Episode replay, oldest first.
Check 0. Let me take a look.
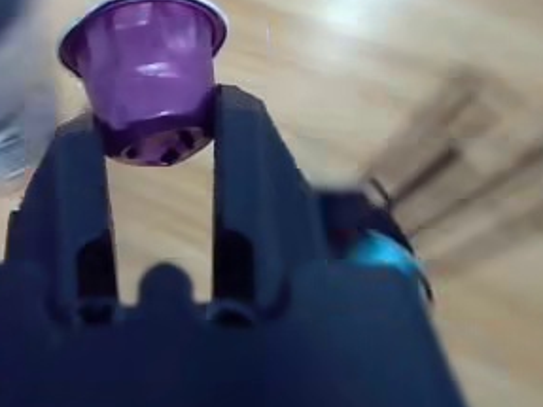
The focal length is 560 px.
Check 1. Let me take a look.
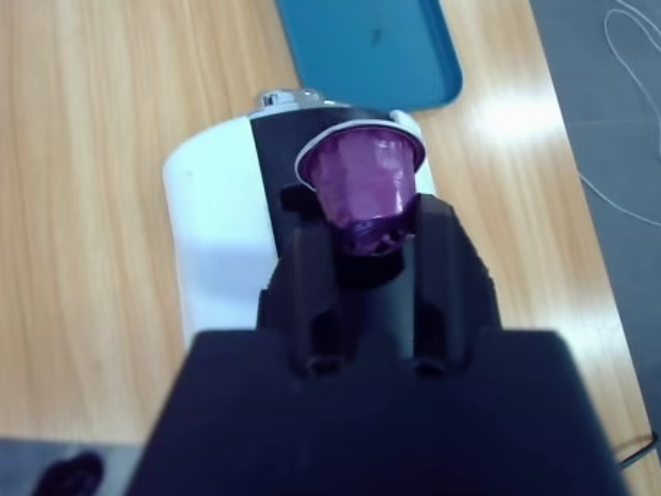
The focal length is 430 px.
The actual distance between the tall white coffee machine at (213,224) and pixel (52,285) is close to 229 mm.
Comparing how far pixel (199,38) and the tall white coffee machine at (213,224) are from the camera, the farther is pixel (199,38).
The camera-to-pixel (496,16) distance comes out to 460 mm.
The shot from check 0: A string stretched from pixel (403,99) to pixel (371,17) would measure 82 mm.
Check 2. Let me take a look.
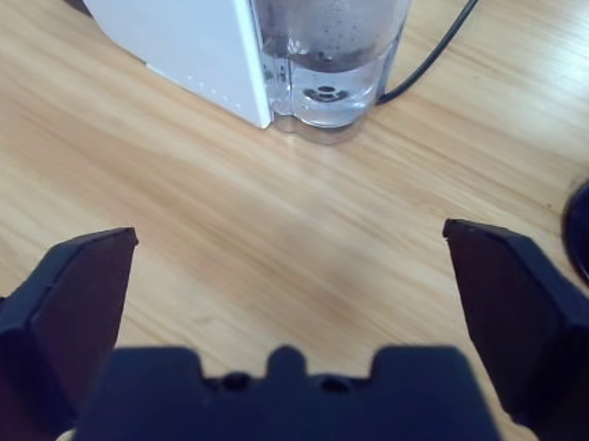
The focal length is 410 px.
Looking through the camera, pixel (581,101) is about 337 mm away.
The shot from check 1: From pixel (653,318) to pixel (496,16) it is 1515 mm.
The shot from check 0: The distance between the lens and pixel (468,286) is 434 mm.
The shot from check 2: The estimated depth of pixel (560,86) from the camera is 342 mm.
